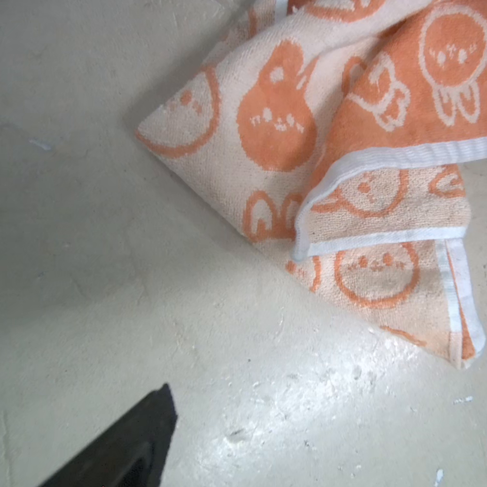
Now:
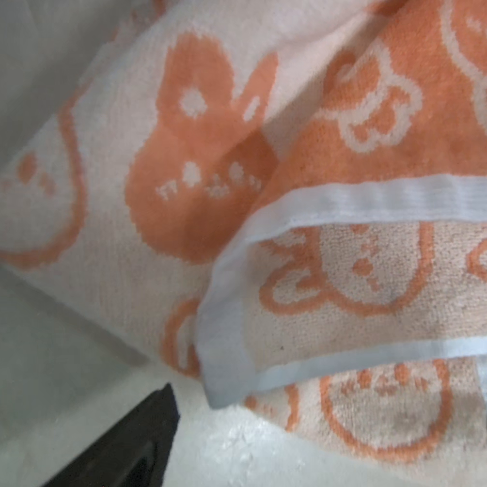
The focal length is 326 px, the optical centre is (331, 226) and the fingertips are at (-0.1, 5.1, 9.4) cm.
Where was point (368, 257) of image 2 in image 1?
[367, 182]
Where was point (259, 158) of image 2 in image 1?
[301, 112]
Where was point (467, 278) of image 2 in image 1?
[429, 196]
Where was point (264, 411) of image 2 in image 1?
[298, 273]
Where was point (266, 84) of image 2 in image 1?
[311, 69]
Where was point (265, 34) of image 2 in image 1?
[322, 45]
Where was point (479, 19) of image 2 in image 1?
[434, 50]
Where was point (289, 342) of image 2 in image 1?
[318, 230]
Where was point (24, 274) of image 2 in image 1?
[173, 161]
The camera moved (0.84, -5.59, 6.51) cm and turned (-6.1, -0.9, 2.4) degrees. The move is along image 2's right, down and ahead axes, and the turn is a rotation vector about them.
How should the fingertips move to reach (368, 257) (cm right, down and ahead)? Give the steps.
Match in image 1: (367, 182)
Lens distortion: small
With the camera's turn undone = (367, 182) rotated by (6.1, 0.9, -2.4) degrees = (370, 144)
Parallax in y = 144 − 257 = -113 px
Pixels from centre = 144 − 226 = -82 px
Depth = (focal length × move down − pixels from centre × move ahead) / parallax = (326 × (-5.59) − (-82) × 6.51) / (-113) = (-1822.34 − (-533.82)) / (-113) = -1288.52 / (-113) = 11.4 cm
Right of the camera = (x − centre x) × depth / focal length = (368 − 331) × 11.4 / 326 = 1.3 cm
Down from the camera = (y − centre y) × depth / focal length = (257 − 226) × 11.4 / 326 = 1.1 cm
Offset = (right, down, depth) − fingertips = (1.3, 1.1, 11.4) − (-0.1, 5.1, 9.4) = (1.4, -4.0, 2.0) cm
Between the fingers? no
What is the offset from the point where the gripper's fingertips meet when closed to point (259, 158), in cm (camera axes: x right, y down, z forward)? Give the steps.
Match in image 1: (301, 112)
Lens distortion: small, but non-square pixels can throw off triangulation
Estimated depth ≈ 11.5 cm
Right of the camera ≈ -2.5 cm
Down from the camera ≈ -2.2 cm
Offset = (right, down, depth) − fingertips = (-2.5, -2.2, 11.5) − (-0.1, 5.1, 9.4) = (-2.4, -7.3, 2.1) cm
Between the fingers? no
